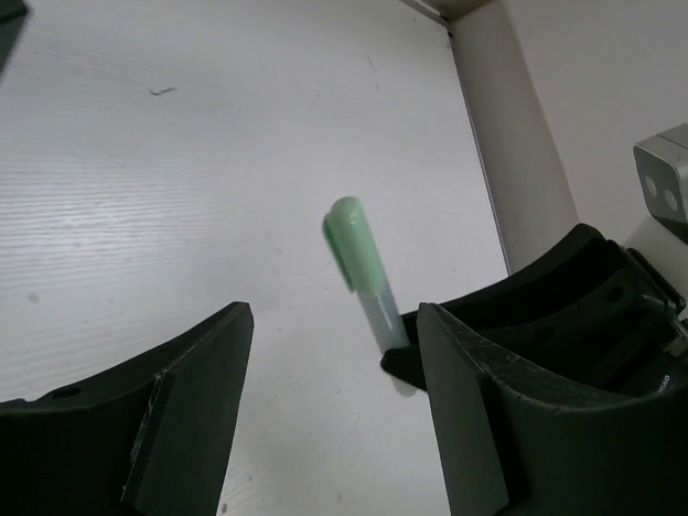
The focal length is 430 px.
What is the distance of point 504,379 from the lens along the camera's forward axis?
7.8cm

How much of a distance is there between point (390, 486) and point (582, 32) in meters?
0.68

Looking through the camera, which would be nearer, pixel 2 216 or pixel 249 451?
pixel 2 216

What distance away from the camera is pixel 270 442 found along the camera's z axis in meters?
0.31

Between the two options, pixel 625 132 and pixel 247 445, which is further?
pixel 625 132

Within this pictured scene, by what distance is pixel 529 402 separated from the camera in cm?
6.1

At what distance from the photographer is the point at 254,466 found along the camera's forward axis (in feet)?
0.98

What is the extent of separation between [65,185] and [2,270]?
57mm

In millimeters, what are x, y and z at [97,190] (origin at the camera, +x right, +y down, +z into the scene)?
(-148, -41, 260)

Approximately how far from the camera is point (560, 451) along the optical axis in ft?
0.17

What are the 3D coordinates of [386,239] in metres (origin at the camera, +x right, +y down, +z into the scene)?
(0.046, -0.020, 0.469)

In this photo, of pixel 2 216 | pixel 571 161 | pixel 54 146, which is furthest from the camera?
pixel 571 161

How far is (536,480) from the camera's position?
2.35 inches

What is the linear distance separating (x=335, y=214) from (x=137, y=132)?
6.82 inches

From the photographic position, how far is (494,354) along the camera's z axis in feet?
0.31

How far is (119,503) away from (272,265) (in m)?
0.28

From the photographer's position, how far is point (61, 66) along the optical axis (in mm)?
259

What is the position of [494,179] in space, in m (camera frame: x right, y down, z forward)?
(0.271, -0.142, 0.772)

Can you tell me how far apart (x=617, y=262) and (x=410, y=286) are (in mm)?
292

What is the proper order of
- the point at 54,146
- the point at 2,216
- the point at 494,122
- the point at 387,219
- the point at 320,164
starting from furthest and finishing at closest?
the point at 494,122 → the point at 387,219 → the point at 320,164 → the point at 54,146 → the point at 2,216

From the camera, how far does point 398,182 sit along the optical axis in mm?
512

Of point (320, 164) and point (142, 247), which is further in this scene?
point (320, 164)
